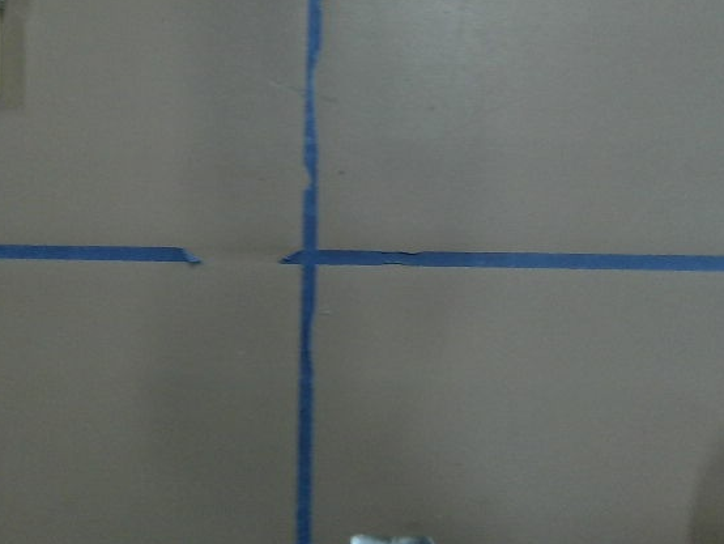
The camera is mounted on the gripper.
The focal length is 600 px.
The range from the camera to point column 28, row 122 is 415 mm.
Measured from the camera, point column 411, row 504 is 393 mm away.
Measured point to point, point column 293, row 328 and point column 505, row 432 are 152 mm apart.
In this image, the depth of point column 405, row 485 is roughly 394 mm.
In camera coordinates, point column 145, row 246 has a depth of 408 mm.
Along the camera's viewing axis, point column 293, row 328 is 401 mm out.
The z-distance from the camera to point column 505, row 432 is 393 mm.
